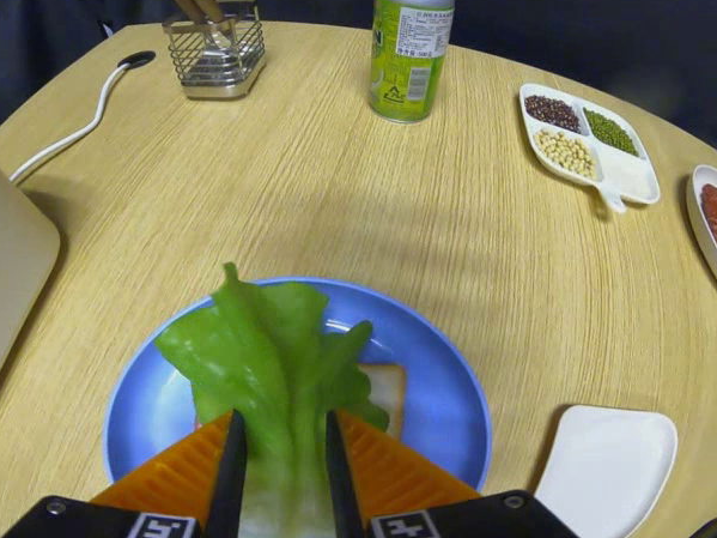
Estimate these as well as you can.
distance from camera to pixel <468, 331> = 25.1 cm
greater camera distance (pixel <564, 463>, pixel <381, 439>) = Pixel <564, 463>
measured depth of pixel <412, 536> = 6.4 cm
shallower of pixel <102, 38> and pixel <314, 228> = Pixel <314, 228>
camera-to-pixel <176, 203> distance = 28.9 cm
